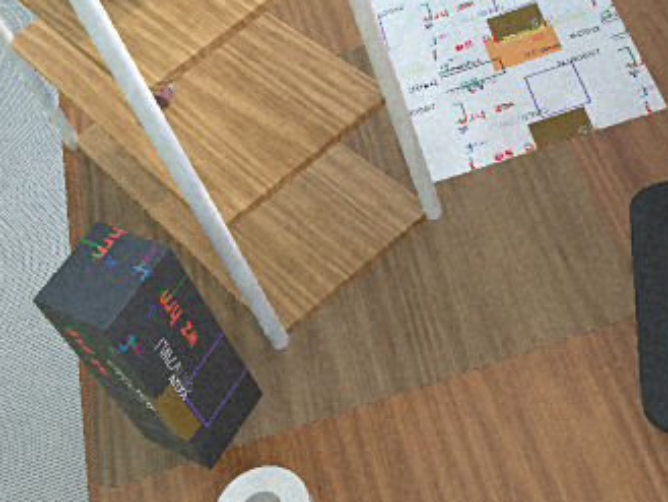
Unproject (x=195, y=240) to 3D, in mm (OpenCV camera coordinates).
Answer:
(-122, -9, 992)

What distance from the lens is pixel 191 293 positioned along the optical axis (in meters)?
0.770

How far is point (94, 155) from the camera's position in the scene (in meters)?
1.108

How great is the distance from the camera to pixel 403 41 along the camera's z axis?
108.9 cm

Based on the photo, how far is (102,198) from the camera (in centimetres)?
107.6

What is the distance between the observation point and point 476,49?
105.1cm

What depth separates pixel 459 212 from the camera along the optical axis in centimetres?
93.3

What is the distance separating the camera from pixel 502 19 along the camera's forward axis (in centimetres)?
106.7

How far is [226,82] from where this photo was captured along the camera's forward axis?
35.50 inches

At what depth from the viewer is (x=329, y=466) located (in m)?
0.818
